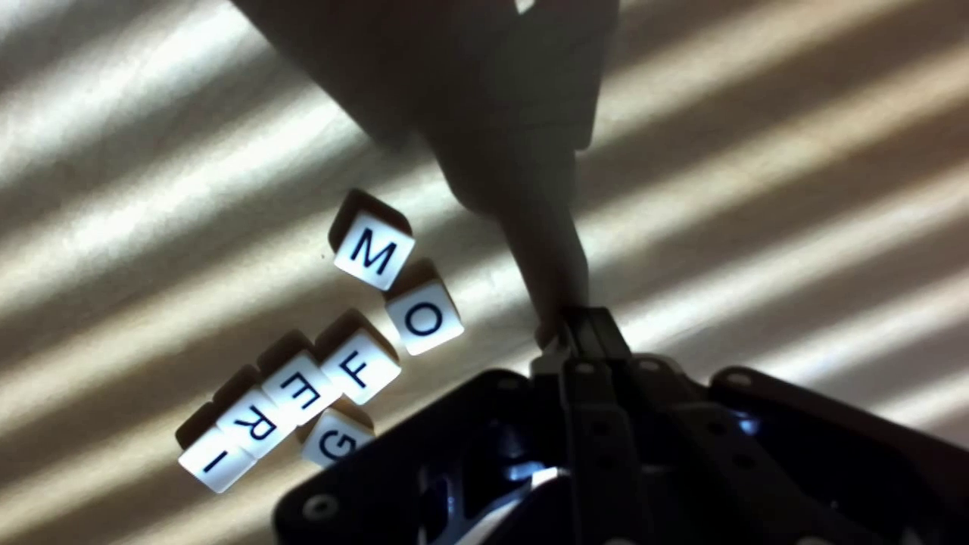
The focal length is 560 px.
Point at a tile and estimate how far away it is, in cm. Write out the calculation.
Pixel: (422, 311)
Endpoints: (411, 289), (438, 344)
Span in the image = √((438 - 411)² + (344 - 289)²) = 61 px
True span ≈ 1.9 cm
Distance from the camera = focal length · true span / span in the image = 560 · 1.9 / 61 = 17.4 cm
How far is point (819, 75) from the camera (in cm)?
15.8
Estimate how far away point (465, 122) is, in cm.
15.9
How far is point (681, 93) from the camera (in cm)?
15.9
